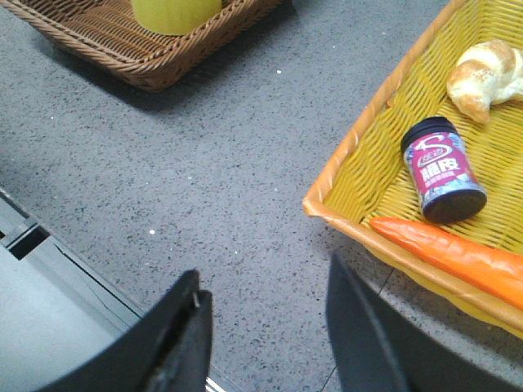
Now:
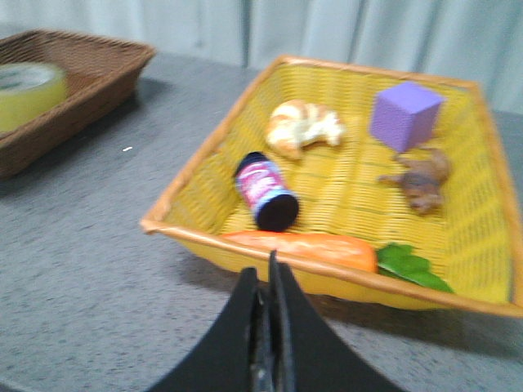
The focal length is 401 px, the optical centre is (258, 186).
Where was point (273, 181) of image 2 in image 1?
[456, 166]
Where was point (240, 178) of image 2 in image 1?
[413, 148]
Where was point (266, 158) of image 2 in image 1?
[451, 127]
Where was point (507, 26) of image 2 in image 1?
out of view
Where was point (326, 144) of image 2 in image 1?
[521, 106]
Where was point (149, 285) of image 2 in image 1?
[295, 251]
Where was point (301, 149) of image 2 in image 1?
[490, 108]
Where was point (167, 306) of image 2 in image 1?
[311, 282]
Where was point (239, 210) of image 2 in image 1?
[402, 180]
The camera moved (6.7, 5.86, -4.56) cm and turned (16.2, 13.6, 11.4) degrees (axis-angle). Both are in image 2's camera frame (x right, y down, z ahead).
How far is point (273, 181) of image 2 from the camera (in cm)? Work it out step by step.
In image 1: (456, 166)
Lens distortion: small
Corrected for the turn = (456, 166) rotated by (-16.2, -13.6, -11.4) degrees = (354, 250)
Shift in x = 354 - 273 = 81 px
Pixels from centre = 354 - 258 = 96 px
Depth = (focal length * move right - pixels from centre * move ahead) / shift = (401 * 6.7 - 96 * (-4.56)) / 81 = (2686.7 - (-437.76)) / 81 = 3124.46 / 81 = 38.6 cm
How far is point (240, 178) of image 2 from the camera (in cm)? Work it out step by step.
In image 1: (413, 148)
Lens distortion: small
Corrected for the turn = (413, 148) rotated by (-16.2, -13.6, -11.4) degrees = (313, 242)
Shift in x = 313 - 240 = 73 px
Pixels from centre = 313 - 258 = 55 px
Depth = (focal length * move right - pixels from centre * move ahead) / shift = (401 * 6.7 - 55 * (-4.56)) / 73 = (2686.7 - (-250.8)) / 73 = 2937.5 / 73 = 40.2 cm
